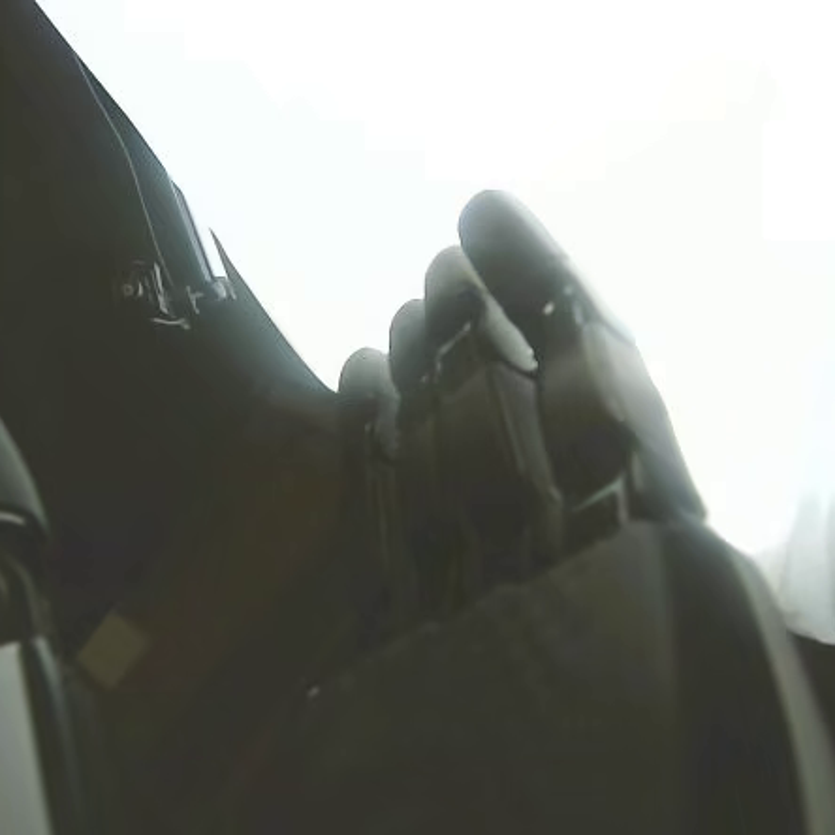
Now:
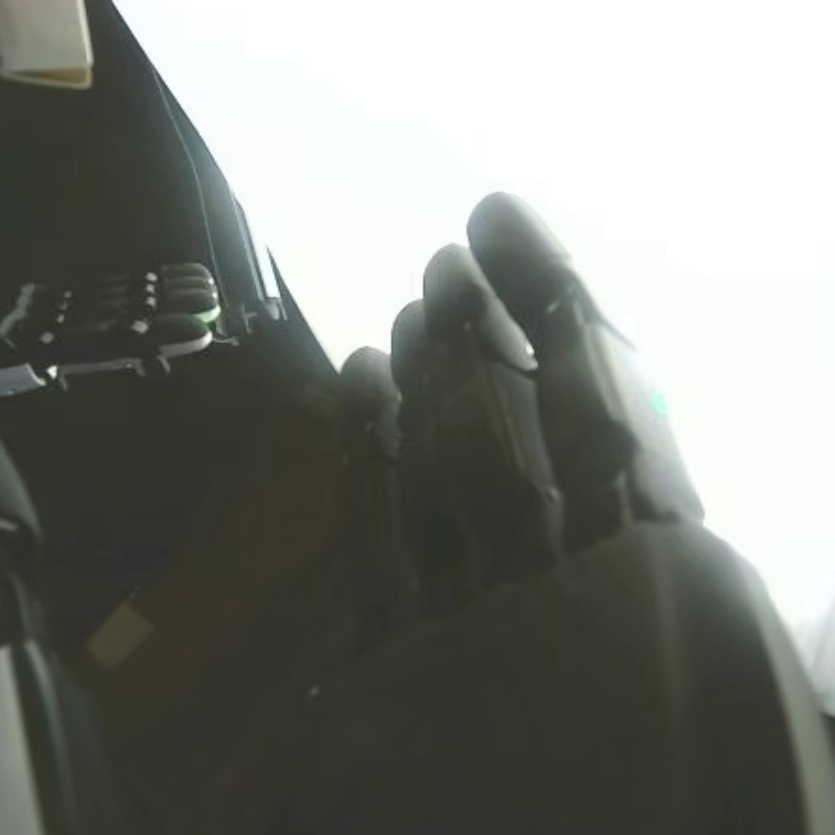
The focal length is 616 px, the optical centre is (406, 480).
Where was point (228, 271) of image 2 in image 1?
[171, 253]
